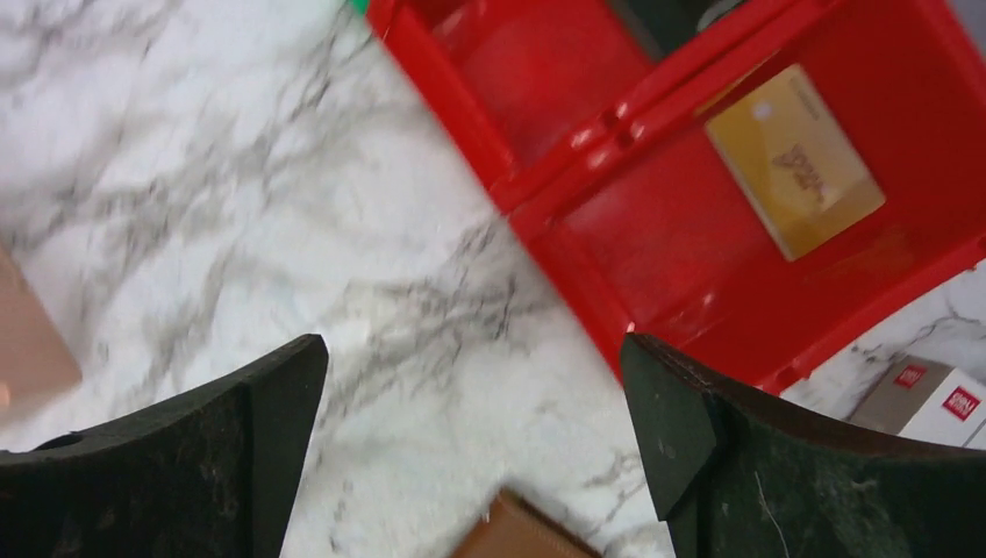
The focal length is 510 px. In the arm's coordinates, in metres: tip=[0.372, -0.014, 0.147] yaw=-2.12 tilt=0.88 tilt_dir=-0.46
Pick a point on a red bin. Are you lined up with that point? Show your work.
Red bin: at (559, 198)
Going straight down, the gripper lands at: (506, 314)
Error right in the image ≈ 0.028 m
Error up in the image ≈ 0.056 m
Image right, in the arm's axes = (cos(yaw), sin(yaw)) = (cos(-2.12), sin(-2.12)) = (-0.522, -0.853)
Image up, in the arm's axes = (-sin(yaw), cos(yaw)) = (0.853, -0.522)
Move = error right × image right + error up × image up = 0.028 × (-0.522, -0.853) + 0.056 × (0.853, -0.522) = (0.033, -0.053) m
Goal = tip + move = (0.372, -0.014) + (0.033, -0.053) = (0.405, -0.067) m
Length of the move = √(0.033² + (-0.053)²) = 0.062 m
Lined up (within 0.02 m)? 0.062 ≥ 0.02, so no
